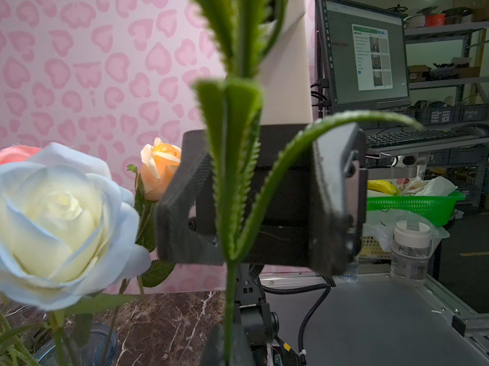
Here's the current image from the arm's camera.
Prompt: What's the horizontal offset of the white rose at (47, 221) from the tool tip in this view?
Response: Left by 86 millimetres

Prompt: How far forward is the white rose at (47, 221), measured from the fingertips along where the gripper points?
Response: 43 millimetres

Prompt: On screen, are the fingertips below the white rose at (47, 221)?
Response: Yes

